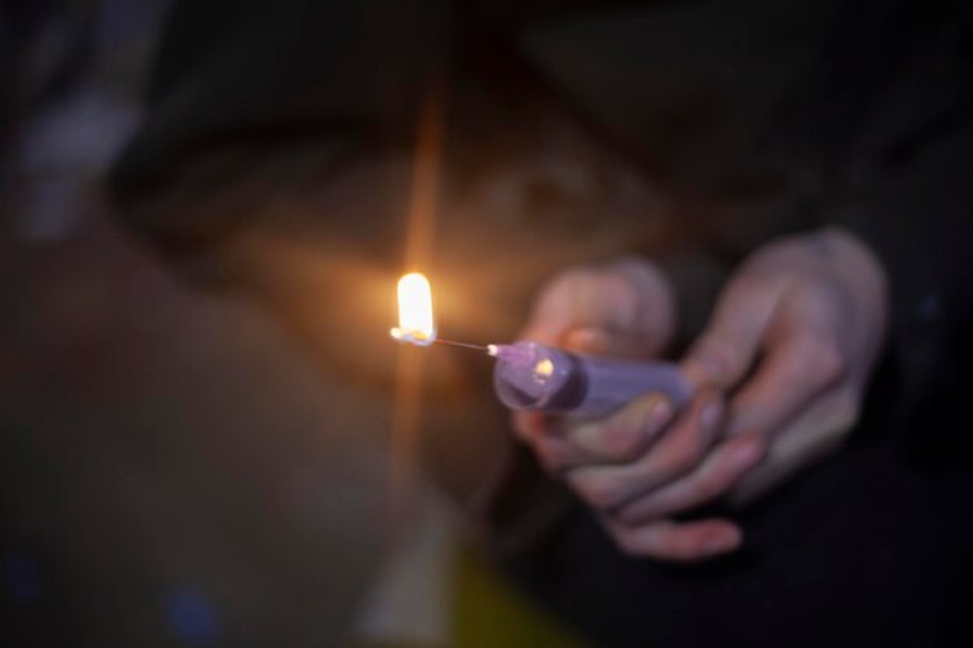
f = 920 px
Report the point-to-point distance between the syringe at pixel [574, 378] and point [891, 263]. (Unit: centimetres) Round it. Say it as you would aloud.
twenty-five centimetres
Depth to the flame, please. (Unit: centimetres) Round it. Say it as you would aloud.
thirty-one centimetres
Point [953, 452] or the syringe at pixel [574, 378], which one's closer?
the syringe at pixel [574, 378]
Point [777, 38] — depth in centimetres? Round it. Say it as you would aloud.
fifty centimetres
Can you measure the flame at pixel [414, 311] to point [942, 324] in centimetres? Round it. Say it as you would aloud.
thirty-three centimetres
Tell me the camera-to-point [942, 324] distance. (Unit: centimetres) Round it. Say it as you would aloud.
fifty centimetres
